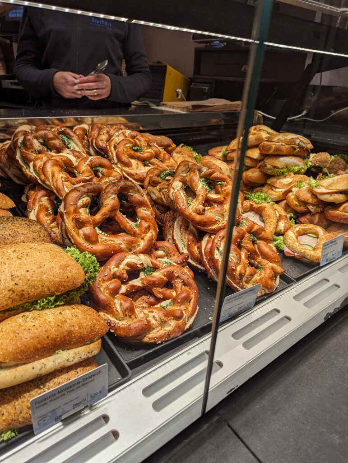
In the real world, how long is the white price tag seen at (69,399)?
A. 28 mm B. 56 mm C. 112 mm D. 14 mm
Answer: C. 112 mm
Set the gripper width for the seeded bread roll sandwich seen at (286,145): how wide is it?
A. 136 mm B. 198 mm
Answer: A. 136 mm
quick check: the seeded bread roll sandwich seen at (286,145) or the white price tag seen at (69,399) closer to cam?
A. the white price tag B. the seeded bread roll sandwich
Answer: A. the white price tag
